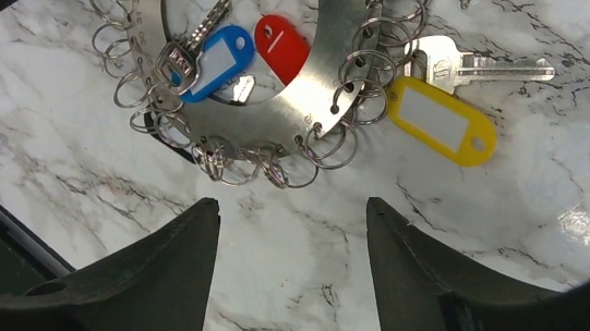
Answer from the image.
If the silver key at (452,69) were picked up and set down at the blue tag at (226,58), which way would it have moved across the image: left or right?
(A) left (B) right
A
The yellow tag at (428,112): which way does the blue tag at (226,58) have to move to get there, right or left?
(A) left (B) right
B
Horizontal direction for moving the yellow tag at (428,112) to the red tag at (281,47)? (left/right)
(A) right (B) left
B
